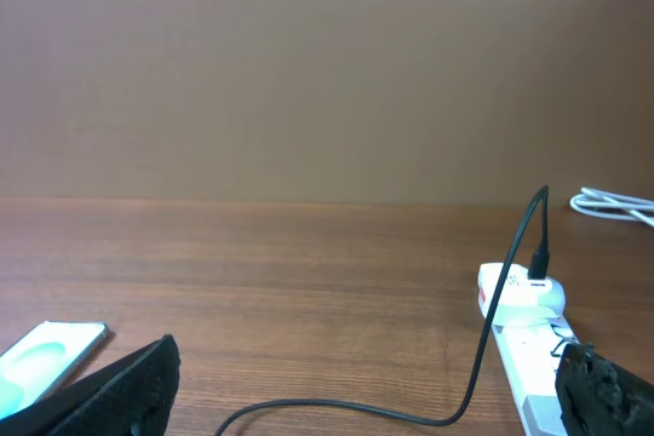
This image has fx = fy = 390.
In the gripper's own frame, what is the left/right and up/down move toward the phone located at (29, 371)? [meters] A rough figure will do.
Move the gripper 0.27 meters to the left and 0.17 meters down.

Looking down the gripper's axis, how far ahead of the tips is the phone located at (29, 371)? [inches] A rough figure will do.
Roughly 6 inches.

